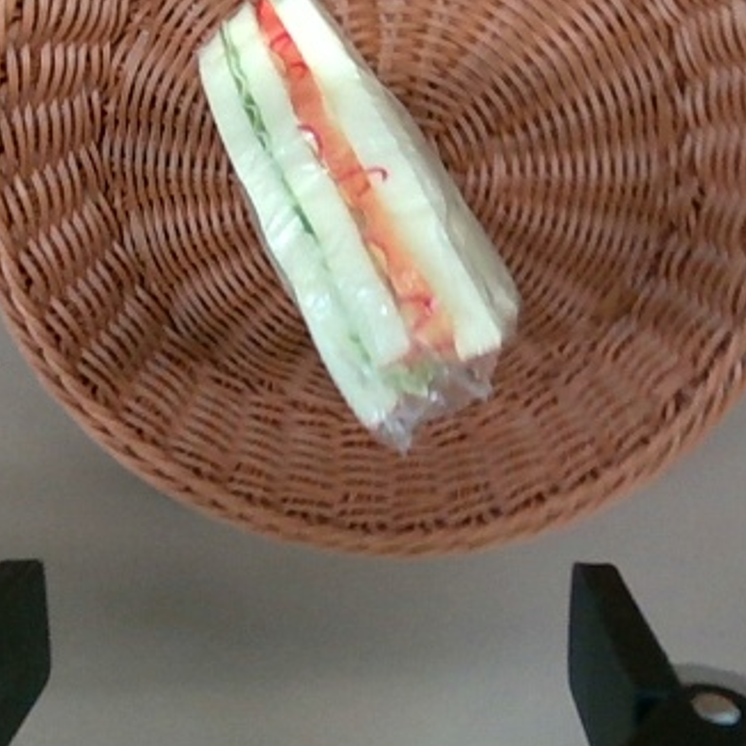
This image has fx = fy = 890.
> Test item: indicate whether the basket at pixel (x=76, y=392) is located left or right of the gripper.
left
> Say the depth of the basket. Roughly is fine. Write numbers in words.
three hundred twenty-seven millimetres
